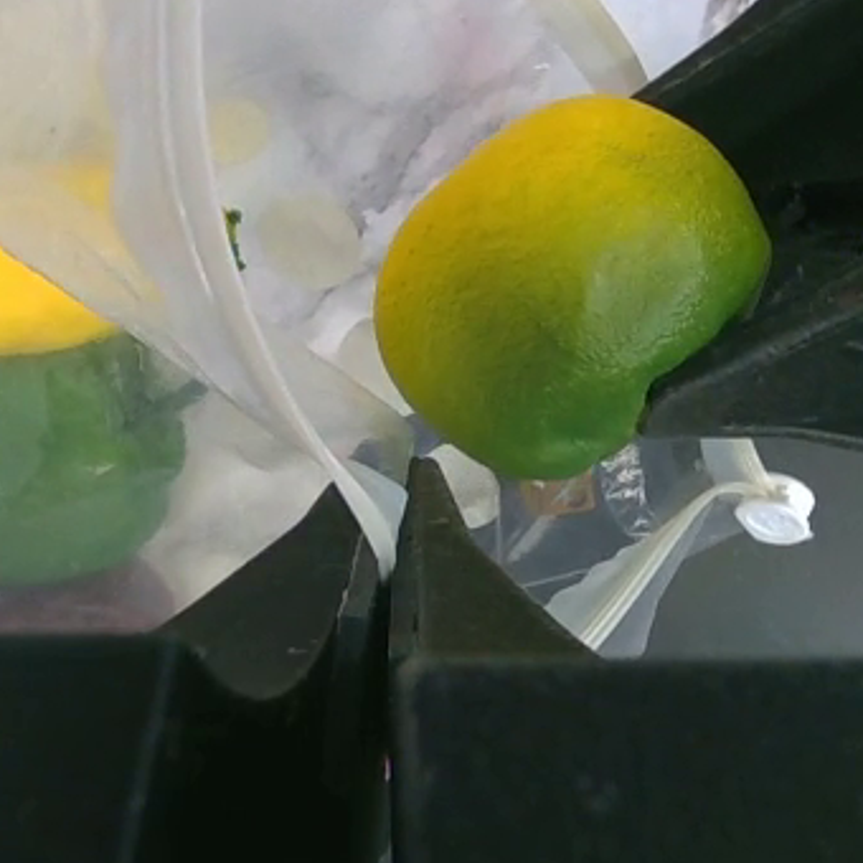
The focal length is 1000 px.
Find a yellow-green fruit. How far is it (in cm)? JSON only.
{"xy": [590, 247], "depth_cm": 15.8}
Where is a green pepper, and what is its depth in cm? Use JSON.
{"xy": [19, 468], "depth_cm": 22.9}
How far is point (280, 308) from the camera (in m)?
0.35
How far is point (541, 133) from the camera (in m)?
0.17
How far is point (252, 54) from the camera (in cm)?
32.1
